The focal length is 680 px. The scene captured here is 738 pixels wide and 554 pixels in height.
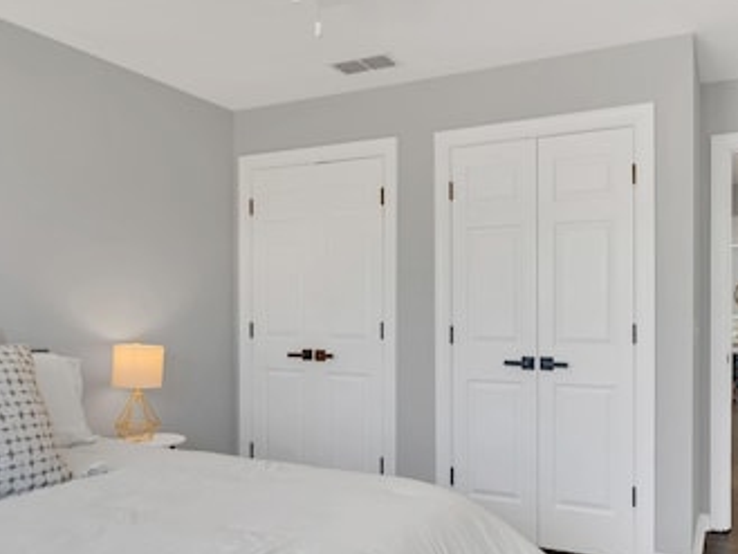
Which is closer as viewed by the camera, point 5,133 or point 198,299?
point 5,133

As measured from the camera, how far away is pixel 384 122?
3748 mm

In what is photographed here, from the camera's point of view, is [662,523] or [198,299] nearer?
[662,523]

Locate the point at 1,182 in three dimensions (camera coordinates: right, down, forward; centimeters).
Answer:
(-153, -39, 300)

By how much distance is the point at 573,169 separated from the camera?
3217 mm

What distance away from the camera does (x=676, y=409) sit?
2.92 meters

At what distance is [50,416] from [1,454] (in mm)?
469

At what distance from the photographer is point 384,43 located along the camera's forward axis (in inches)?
126

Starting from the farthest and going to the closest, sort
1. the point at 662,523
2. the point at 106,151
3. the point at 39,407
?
the point at 106,151 → the point at 662,523 → the point at 39,407

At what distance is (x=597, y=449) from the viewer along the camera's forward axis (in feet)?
10.2

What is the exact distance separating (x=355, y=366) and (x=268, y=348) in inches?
23.6

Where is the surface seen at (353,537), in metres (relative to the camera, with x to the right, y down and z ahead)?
(-0.03, 0.59, 1.51)

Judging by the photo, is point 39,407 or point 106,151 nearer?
point 39,407

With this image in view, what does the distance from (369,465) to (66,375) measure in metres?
1.70

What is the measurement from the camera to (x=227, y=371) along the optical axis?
411 centimetres

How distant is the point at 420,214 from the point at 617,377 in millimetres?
1305

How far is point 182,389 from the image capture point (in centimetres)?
382

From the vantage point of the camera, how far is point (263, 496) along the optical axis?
1.80 metres

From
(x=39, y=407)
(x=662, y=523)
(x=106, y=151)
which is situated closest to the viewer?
(x=39, y=407)

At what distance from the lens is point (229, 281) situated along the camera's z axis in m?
4.17

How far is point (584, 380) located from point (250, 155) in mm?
2350

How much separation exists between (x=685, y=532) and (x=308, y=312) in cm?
224

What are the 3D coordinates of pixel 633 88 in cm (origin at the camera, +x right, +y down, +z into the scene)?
(121, -85, 308)
